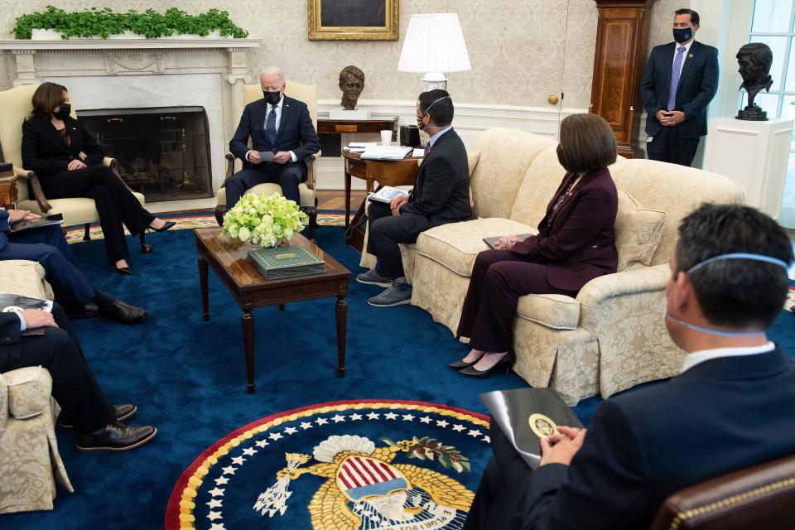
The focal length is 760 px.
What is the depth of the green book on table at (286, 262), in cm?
339.8
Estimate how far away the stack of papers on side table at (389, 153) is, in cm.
529.3
